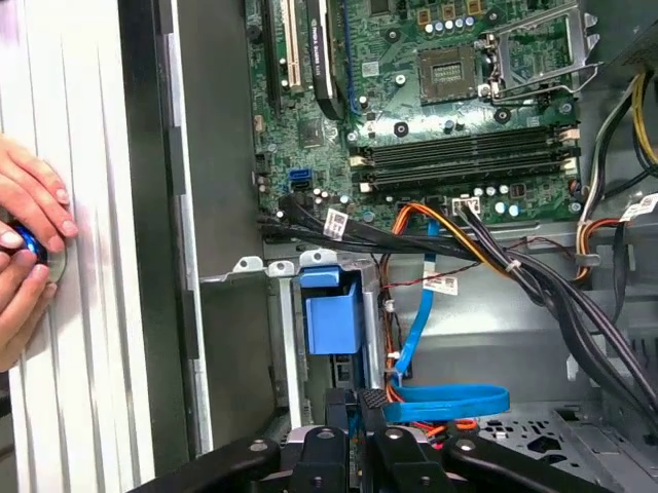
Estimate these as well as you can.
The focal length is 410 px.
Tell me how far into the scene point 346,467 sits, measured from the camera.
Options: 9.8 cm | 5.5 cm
9.8 cm

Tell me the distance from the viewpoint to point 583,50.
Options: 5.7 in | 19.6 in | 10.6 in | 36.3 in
10.6 in

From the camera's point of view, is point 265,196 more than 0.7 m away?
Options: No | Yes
No

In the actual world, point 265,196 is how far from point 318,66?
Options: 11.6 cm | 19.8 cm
11.6 cm

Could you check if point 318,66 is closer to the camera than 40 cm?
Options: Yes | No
Yes

